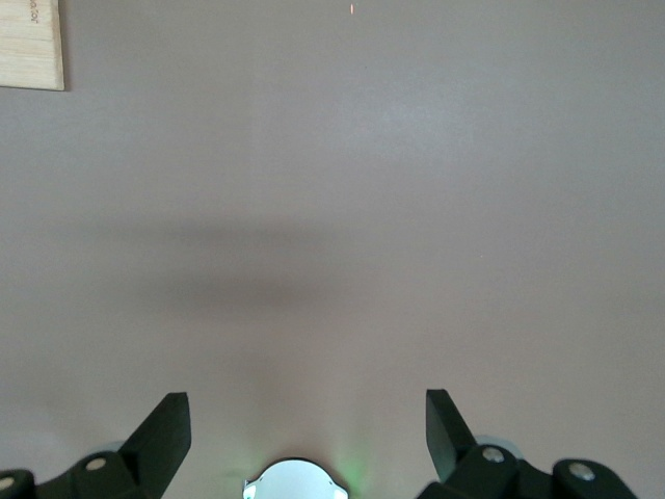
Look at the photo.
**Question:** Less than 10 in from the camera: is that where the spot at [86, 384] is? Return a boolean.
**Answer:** False

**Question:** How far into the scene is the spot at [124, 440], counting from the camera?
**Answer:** Approximately 710 mm.

